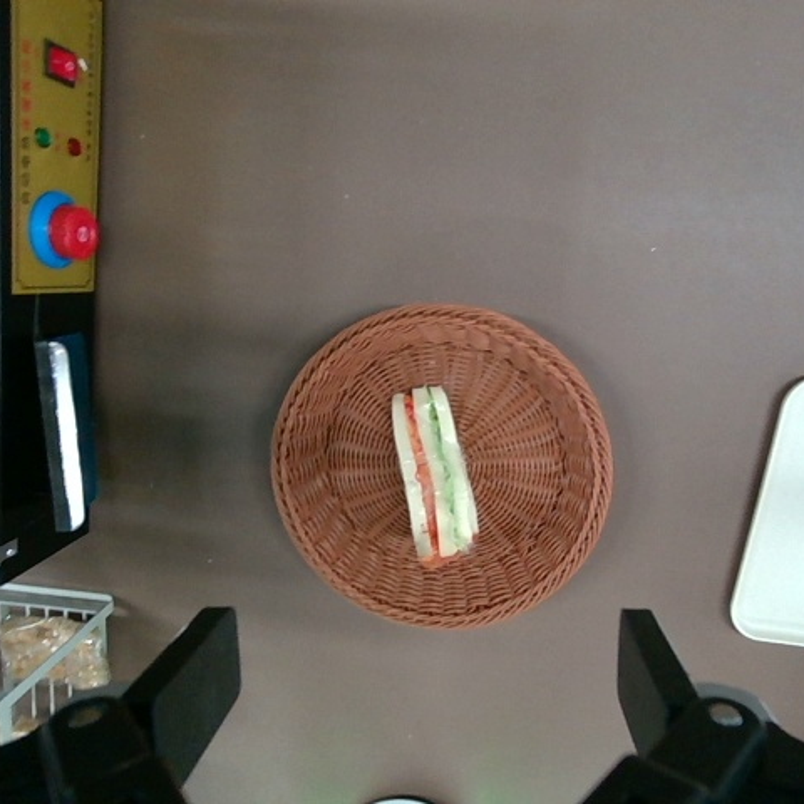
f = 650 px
(1) Not the length, the width: how wide is the basket seen at (319, 505)? Measure in m. No need to be exact.
Solution: 0.29 m
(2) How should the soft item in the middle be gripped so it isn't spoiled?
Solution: Gently, without squeezing it
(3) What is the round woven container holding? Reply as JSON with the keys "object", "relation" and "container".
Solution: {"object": "sandwich", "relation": "in", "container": "round woven basket"}
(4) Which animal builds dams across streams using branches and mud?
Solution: The beaver
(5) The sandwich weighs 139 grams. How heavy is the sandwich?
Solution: The sandwich weighs 139 grams.
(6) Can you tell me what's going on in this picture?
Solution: Seen from above, a brown tabletop holds several items, including food in a woven container, a machine with a gold control panel, a white wire rack and a white tray, with two black gripper fingers at the bottom.
